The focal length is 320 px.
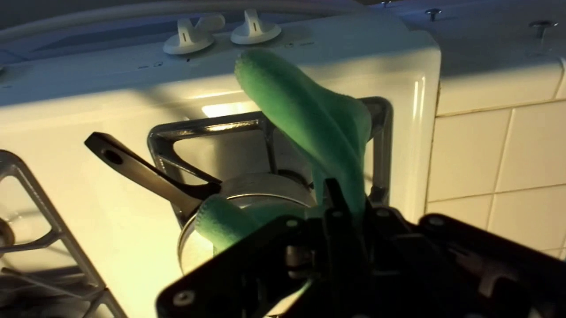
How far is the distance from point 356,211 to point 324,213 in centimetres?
1.7

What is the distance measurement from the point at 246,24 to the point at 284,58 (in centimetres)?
6.8

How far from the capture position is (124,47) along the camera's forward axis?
1.314 feet

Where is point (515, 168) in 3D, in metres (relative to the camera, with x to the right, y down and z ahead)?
(0.270, 0.008, 0.381)

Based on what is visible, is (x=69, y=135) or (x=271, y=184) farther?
(x=69, y=135)

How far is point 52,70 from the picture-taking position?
1.216 ft

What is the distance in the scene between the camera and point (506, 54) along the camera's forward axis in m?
0.345

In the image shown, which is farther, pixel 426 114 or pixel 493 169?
pixel 493 169

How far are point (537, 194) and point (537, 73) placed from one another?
16.2 cm

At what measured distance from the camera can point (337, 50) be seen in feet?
1.053

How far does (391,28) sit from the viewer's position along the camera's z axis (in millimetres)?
344

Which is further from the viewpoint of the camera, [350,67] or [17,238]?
[17,238]

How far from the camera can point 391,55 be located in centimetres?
30.9

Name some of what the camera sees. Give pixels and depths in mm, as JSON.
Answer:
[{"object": "towel", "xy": [309, 115], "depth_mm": 159}]

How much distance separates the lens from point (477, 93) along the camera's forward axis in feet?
1.091

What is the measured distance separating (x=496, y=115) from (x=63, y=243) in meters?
0.539

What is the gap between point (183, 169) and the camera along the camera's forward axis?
35.0 centimetres

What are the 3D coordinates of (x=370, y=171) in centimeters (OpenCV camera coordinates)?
(10.3, 1.2, 39.1)
